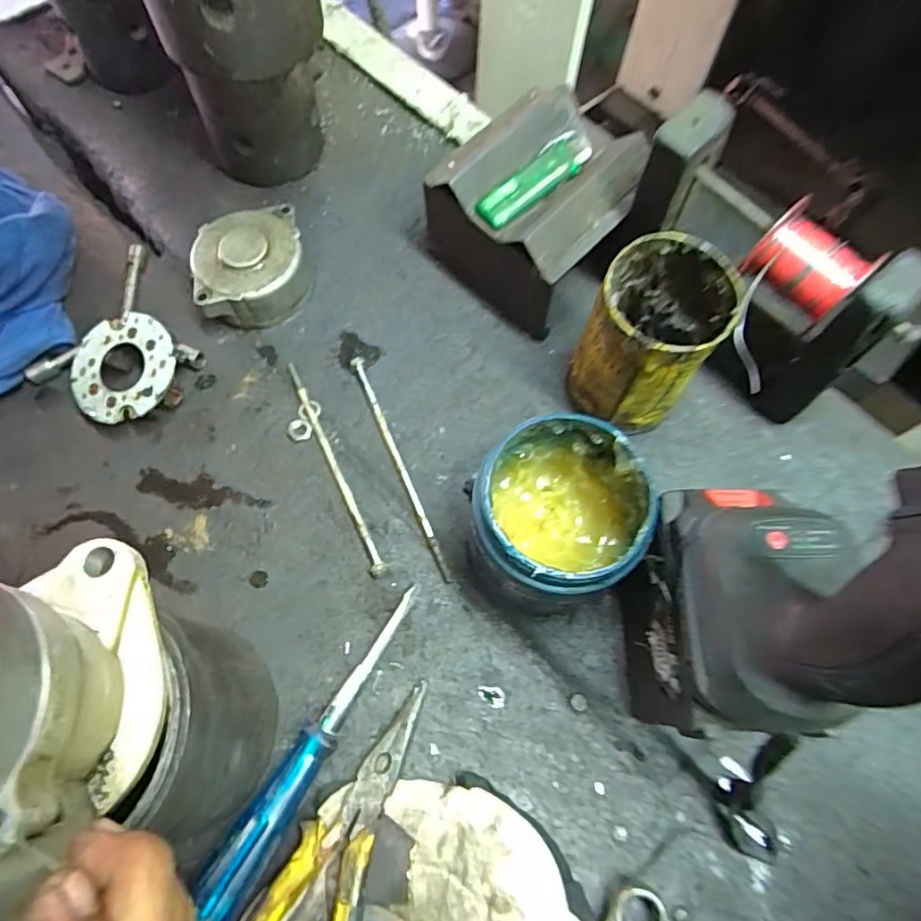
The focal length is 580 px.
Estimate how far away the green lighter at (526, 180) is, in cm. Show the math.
Opposite edges: (484, 222), (587, 138)
Actual size ≈ 8.6 cm
Size in the image = √((587 − 484)² + (222 − 138)²) = 133 px
Depth = focal length × actual size ÷ size in the image = 580 × 8.6 ÷ 133 = 37.5 cm
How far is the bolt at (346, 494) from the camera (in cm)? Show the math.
Opposite edges: (288, 364), (377, 578)
Actual size ≈ 15.5 cm
Size in the image = √((377 − 288)² + (578 − 364)²) = 232 px
Depth = focal length × actual size ÷ size in the image = 580 × 15.5 ÷ 232 = 38.8 cm
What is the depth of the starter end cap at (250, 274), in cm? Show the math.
Opposite edges: (249, 210), (249, 329)
Actual size ≈ 8.8 cm
Size in the image = 329 − 210 = 119 px
Depth = focal length × actual size ÷ size in the image = 580 × 8.8 ÷ 119 = 42.9 cm
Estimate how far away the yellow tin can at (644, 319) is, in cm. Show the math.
Opposite edges: (698, 238), (615, 426)
Actual size ≈ 12.9 cm
Size in the image = √((698 − 615)² + (426 − 238)²) = 206 px
Depth = focal length × actual size ÷ size in the image = 580 × 12.9 ÷ 206 = 36.3 cm
